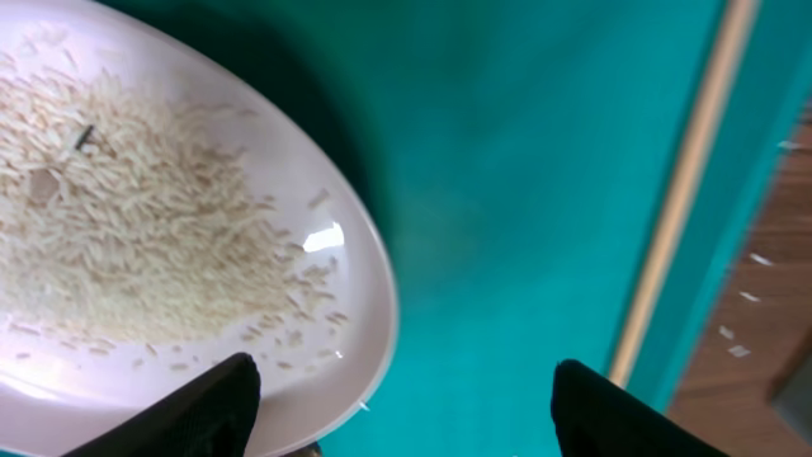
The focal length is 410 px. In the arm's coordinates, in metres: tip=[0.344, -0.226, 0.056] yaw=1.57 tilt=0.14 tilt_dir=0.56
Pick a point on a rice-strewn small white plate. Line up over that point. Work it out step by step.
Rice-strewn small white plate: at (71, 391)
Where the gripper would land: (393, 239)
Error right in the image ≈ -0.137 m
Error up in the image ≈ -0.070 m
Image right, in the arm's axes = (cos(yaw), sin(yaw)) = (cos(1.57), sin(1.57)) = (0.001, 1.000)
Image up, in the arm's axes = (-sin(yaw), cos(yaw)) = (-1.000, 0.001)
Move = error right × image right + error up × image up = -0.137 × (0.001, 1.000) + (-0.070) × (-1.000, 0.001) = (0.070, -0.137) m
Target = tip + move = (0.344, -0.226) + (0.070, -0.137) = (0.414, -0.363) m
Distance to move = √(0.070² + (-0.137)²) = 0.154 m
Already lined up (within 0.02 m)? 0.154 ≥ 0.02, so no
